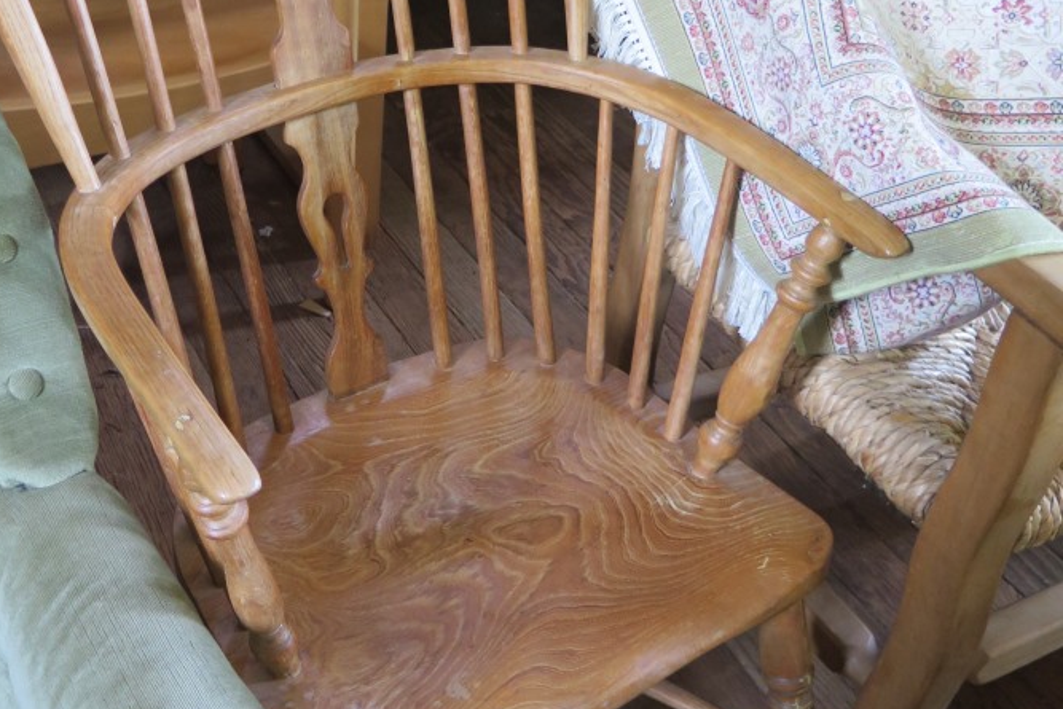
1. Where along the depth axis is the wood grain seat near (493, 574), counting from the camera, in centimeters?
about 134 cm
